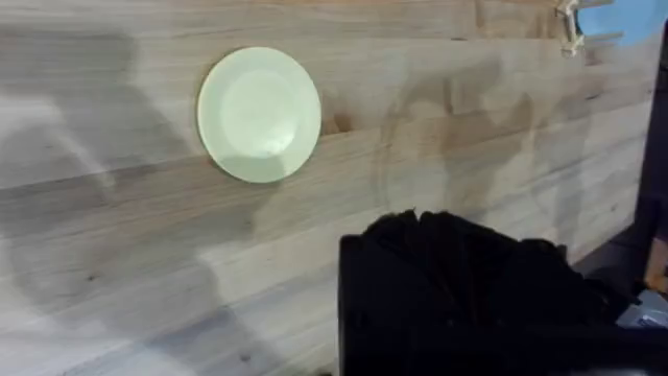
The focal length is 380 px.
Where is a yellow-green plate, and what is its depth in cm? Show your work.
Position in the image: (260, 114)
Opposite edges: (258, 47), (258, 182)
Size in pixels = 182 − 47 = 135 px
Physical size ≈ 11.4 cm
Depth = focal length × physical size / size in pixels = 380 × 11.4 / 135 = 32.1 cm
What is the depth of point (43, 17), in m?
0.24
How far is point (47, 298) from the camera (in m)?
0.26
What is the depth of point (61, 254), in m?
0.27
